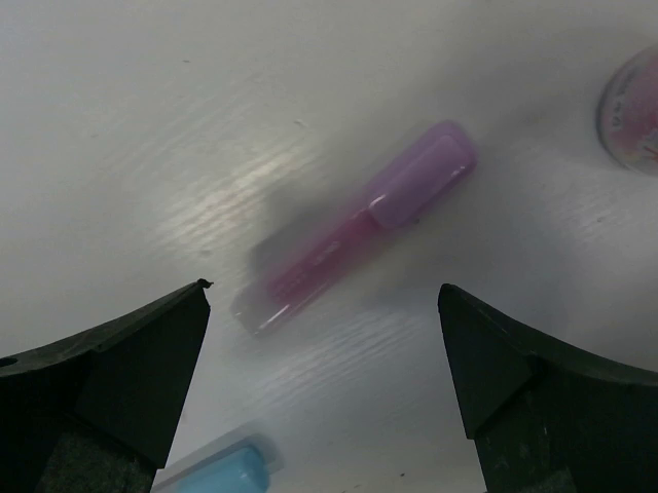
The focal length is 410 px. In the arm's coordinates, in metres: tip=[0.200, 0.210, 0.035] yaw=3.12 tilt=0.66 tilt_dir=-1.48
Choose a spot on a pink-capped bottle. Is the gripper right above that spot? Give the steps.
Pink-capped bottle: at (629, 102)
Spot straight below the gripper: (328, 278)
Offset right in the picture ≈ 0.106 m
Offset up in the picture ≈ 0.069 m
Picture right, in the arm's axes = (cos(yaw), sin(yaw)) = (cos(3.12), sin(3.12)) = (-1.000, 0.022)
Picture up, in the arm's axes = (-sin(yaw), cos(yaw)) = (-0.022, -1.000)
Move = offset right * picture right + offset up * picture up = 0.106 * (-1.000, 0.022) + 0.069 * (-0.022, -1.000) = (-0.108, -0.067) m
Goal = tip + move = (0.200, 0.210) + (-0.108, -0.067) = (0.092, 0.143) m
Length of the move = sqrt((-0.108)^2 + (-0.067)^2) = 0.127 m
Lined up (within 0.02 m)? 0.127 >= 0.02, so no
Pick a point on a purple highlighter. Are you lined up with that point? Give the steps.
Purple highlighter: at (442, 156)
Spot straight below the gripper: (328, 278)
Offset right in the picture ≈ 0.044 m
Offset up in the picture ≈ 0.050 m
Picture right, in the arm's axes = (cos(yaw), sin(yaw)) = (cos(3.12), sin(3.12)) = (-1.000, 0.022)
Picture up, in the arm's axes = (-sin(yaw), cos(yaw)) = (-0.022, -1.000)
Move = offset right * picture right + offset up * picture up = 0.044 * (-1.000, 0.022) + 0.050 * (-0.022, -1.000) = (-0.045, -0.049) m
Goal = tip + move = (0.200, 0.210) + (-0.045, -0.049) = (0.155, 0.161) m
Length of the move = sqrt((-0.045)^2 + (-0.049)^2) = 0.067 m
Lined up (within 0.02 m)? 0.067 >= 0.02, so no
